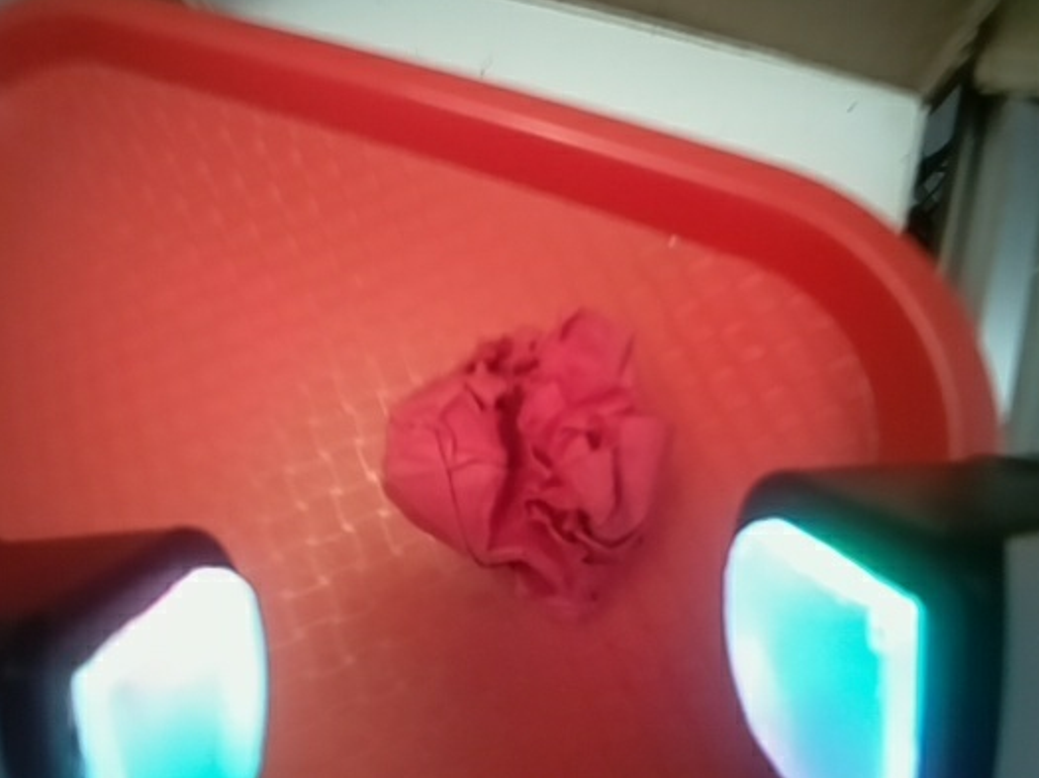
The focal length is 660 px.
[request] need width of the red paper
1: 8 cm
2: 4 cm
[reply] 2
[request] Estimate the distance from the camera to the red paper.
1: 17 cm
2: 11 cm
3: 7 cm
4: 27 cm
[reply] 2
